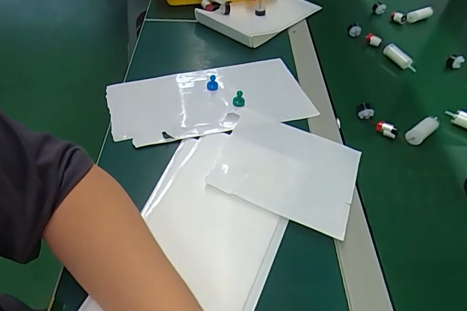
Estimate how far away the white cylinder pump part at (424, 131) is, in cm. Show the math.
Edges: (407, 142), (438, 118)
Actual size ≈ 5.5 cm
Apparent size = sqrt((438 - 407)^2 + (142 - 118)^2) = 39 px
Focal length ≈ 350 px
Depth = focal length * actual size / apparent size = 350 * 5.5 / 39 = 49.4 cm
